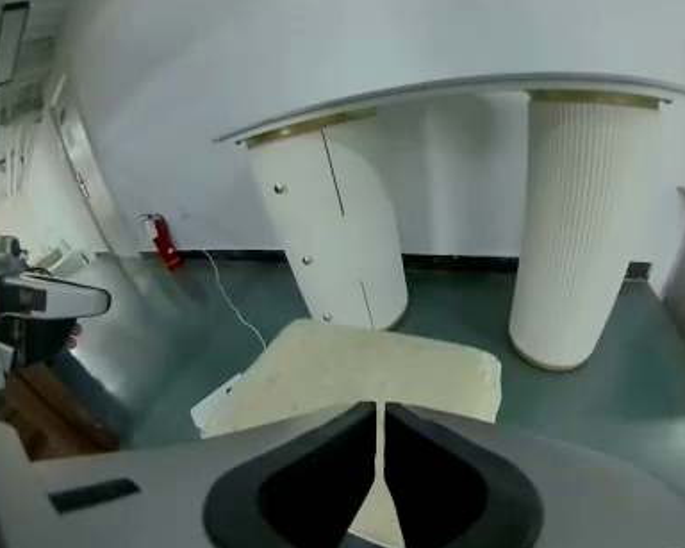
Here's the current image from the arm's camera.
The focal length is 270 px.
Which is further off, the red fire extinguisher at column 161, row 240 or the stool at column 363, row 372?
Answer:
red fire extinguisher
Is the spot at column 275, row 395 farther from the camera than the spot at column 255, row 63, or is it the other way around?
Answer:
spot at column 255, row 63
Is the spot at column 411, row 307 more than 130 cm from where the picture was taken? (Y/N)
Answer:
N
